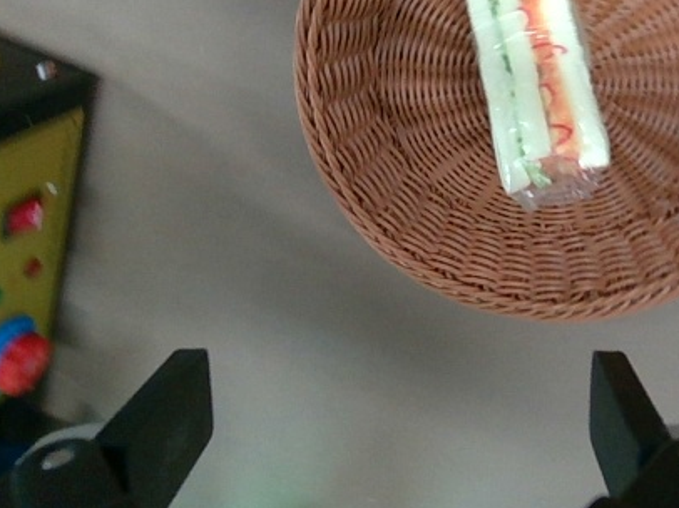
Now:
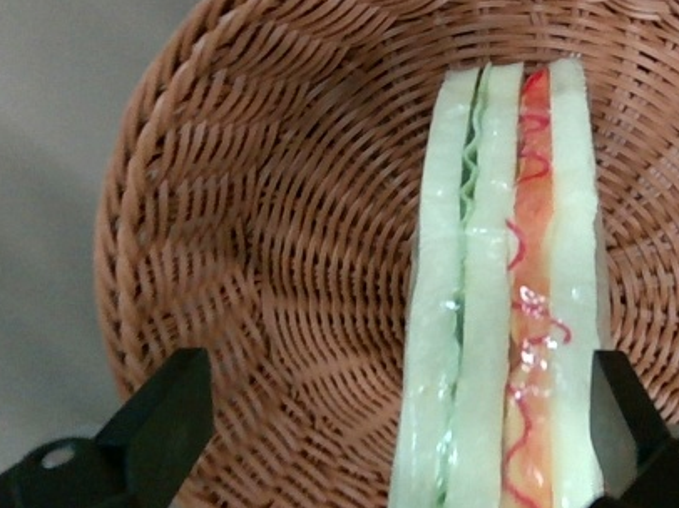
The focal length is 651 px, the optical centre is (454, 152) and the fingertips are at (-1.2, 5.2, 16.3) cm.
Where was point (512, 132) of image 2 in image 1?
out of view
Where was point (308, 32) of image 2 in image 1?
out of view
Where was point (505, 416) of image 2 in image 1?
[541, 97]
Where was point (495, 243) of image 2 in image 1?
[514, 19]
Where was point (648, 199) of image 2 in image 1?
out of view
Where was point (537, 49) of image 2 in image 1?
out of view
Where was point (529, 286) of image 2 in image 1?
[537, 33]
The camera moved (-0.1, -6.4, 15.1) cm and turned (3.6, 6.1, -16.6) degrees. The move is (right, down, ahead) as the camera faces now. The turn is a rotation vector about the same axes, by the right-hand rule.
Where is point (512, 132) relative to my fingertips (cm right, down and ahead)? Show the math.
In image 1: out of view, so can't triangulate
Depth ~ 19.5 cm
Right of the camera = (x - centre x) * depth / focal length = (512 - 454) * 19.5 / 651 = 1.7 cm
Down from the camera = (y - centre y) * depth / focal length = (132 - 152) * 19.5 / 651 = -0.6 cm
Offset = (right, down, depth) - fingertips = (1.7, -0.6, 19.5) - (-1.2, 5.2, 16.3) = (2.9, -5.8, 3.2) cm
If I closed now, would that point be between the fingertips? no
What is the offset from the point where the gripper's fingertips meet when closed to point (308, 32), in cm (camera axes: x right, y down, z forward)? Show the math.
In image 1: out of view, so can't triangulate
Depth ~ 21.3 cm
Right of the camera = (x - centre x) * depth / focal length = (308 - 454) * 21.3 / 651 = -4.8 cm
Down from the camera = (y - centre y) * depth / focal length = (32 - 152) * 21.3 / 651 = -3.9 cm
Offset = (right, down, depth) - fingertips = (-4.8, -3.9, 21.3) - (-1.2, 5.2, 16.3) = (-3.6, -9.1, 5.0) cm
If I closed now, would that point be between the fingertips? no
